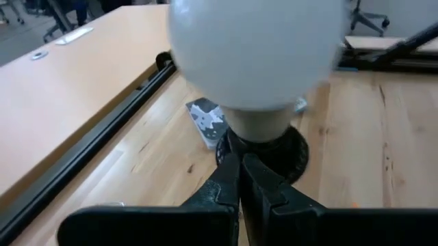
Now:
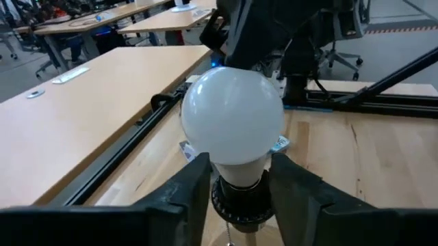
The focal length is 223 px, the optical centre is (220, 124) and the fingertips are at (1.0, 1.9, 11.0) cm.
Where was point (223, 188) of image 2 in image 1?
[231, 143]
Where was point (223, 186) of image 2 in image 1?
[231, 141]
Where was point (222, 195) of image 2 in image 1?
[228, 151]
